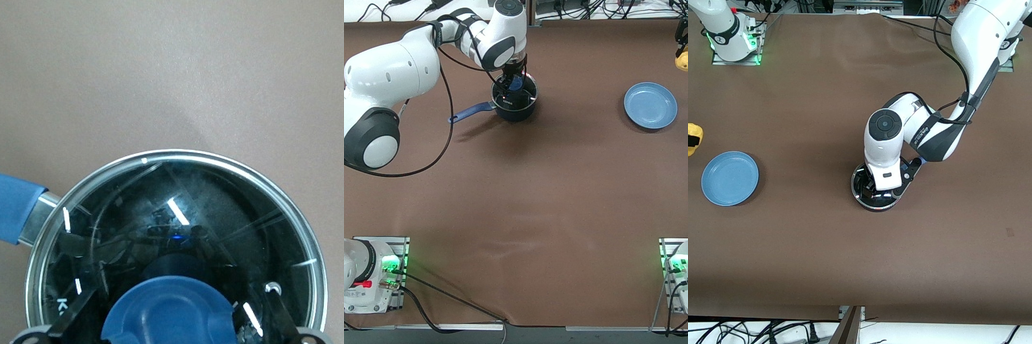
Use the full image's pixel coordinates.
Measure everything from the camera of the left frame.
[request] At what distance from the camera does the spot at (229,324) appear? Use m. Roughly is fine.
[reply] 0.13 metres
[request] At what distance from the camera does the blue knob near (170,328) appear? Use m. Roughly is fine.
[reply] 0.13 metres
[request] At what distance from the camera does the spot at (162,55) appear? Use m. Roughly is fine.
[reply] 0.26 metres
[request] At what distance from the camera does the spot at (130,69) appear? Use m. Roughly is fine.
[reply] 0.26 metres
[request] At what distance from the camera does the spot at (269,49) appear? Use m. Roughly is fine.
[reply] 0.25 metres
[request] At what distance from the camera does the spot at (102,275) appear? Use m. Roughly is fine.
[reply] 0.18 metres
